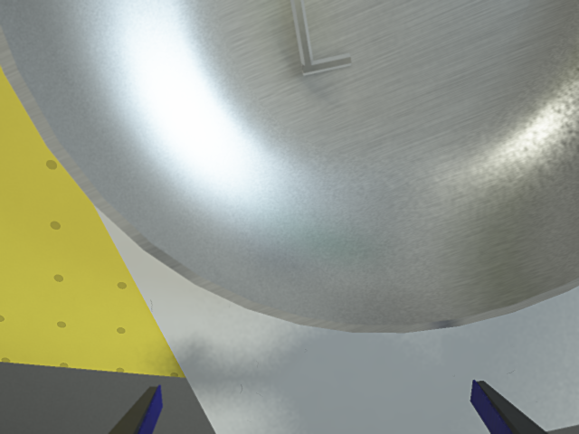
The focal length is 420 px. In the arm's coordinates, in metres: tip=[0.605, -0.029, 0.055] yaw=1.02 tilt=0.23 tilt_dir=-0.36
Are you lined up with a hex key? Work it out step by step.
Hex key: at (306, 45)
Where the gripper would land: (303, 295)
Offset right in the picture ≈ -0.002 m
Offset up in the picture ≈ 0.093 m
Picture right, in the arm's axes = (cos(yaw), sin(yaw)) = (cos(1.02), sin(1.02)) = (0.523, 0.852)
Picture up, in the arm's axes = (-sin(yaw), cos(yaw)) = (-0.852, 0.523)
Move = offset right × picture right + offset up × picture up = -0.002 × (0.523, 0.852) + 0.093 × (-0.852, 0.523) = (-0.080, 0.047) m
New position = tip + move = (0.605, -0.029) + (-0.080, 0.047) = (0.525, 0.018) m
Length of the move = √((-0.080)² + 0.047²) = 0.093 m
Lined up (within 0.02 m)? 0.093 ≥ 0.02, so no
